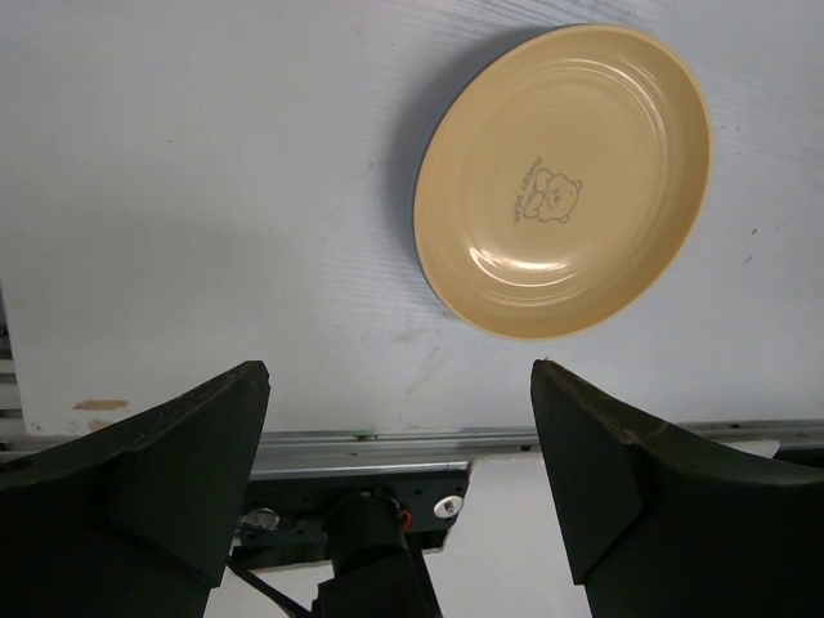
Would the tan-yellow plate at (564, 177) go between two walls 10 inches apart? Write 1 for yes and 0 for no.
1

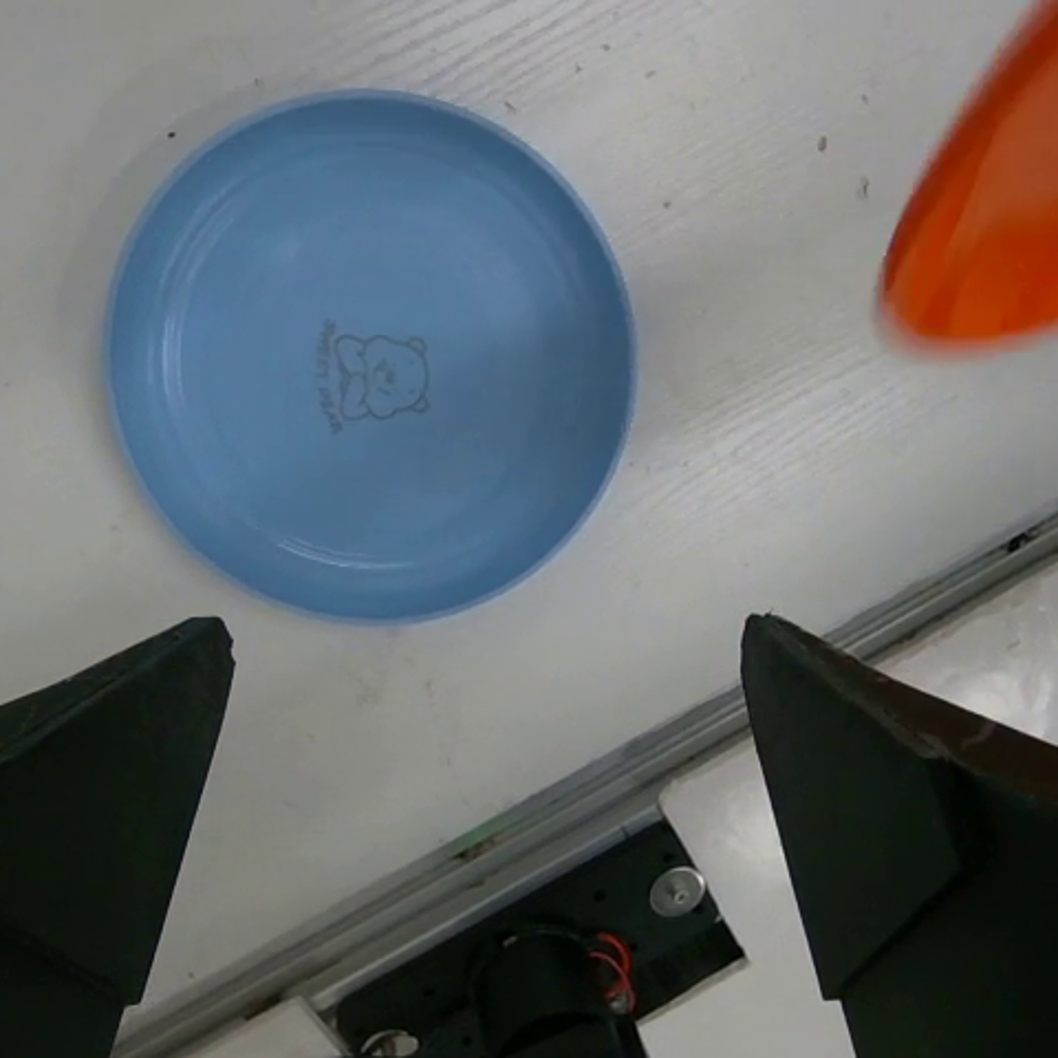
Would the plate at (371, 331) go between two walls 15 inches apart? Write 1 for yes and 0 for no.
1

